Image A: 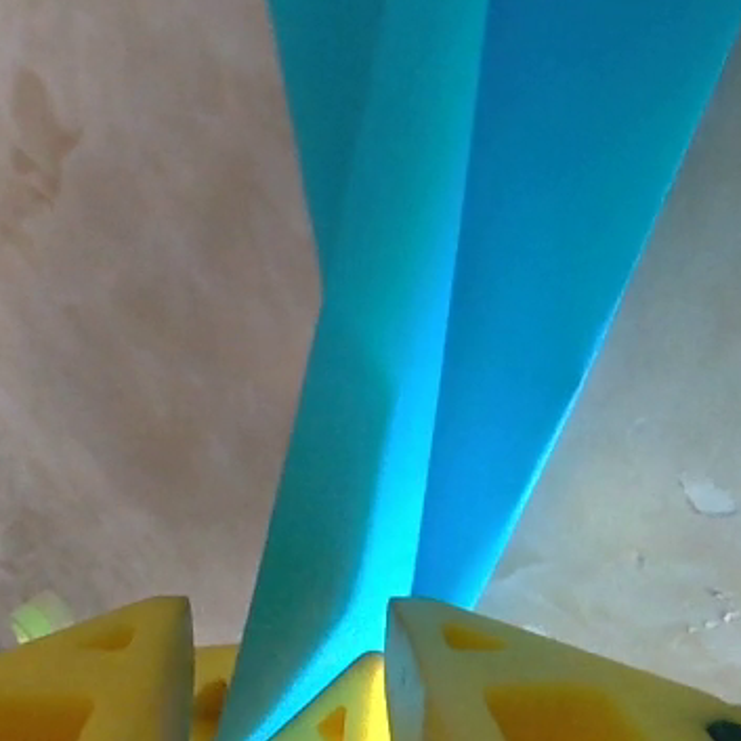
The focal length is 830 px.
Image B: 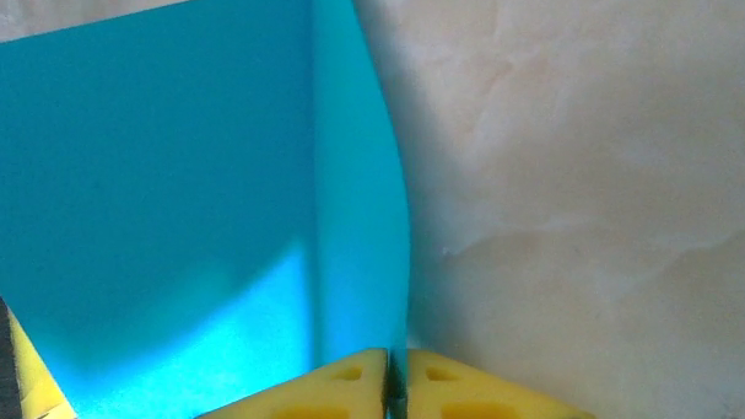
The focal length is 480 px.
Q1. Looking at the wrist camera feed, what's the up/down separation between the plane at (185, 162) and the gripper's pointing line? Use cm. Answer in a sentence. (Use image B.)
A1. The gripper's vertical error to the plane at (185, 162), expressed in its own frame, is 3.3 centimeters up.

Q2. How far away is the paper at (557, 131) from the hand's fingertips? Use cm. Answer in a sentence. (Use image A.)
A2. The distance separating the paper at (557, 131) from the fingertips is 7.0 centimeters.

